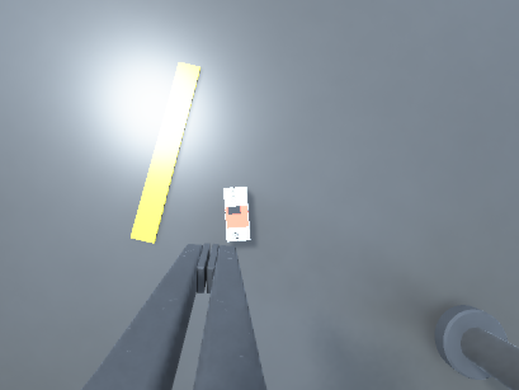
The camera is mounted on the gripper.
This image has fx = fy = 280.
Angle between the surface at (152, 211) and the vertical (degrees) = 90
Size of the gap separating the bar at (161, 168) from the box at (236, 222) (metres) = 0.080
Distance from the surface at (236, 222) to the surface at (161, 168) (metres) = 0.138
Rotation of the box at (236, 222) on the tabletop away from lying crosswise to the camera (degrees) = 86
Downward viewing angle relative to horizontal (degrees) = 86
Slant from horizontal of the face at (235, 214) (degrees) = 0
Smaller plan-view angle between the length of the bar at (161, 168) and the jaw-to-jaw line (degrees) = 79
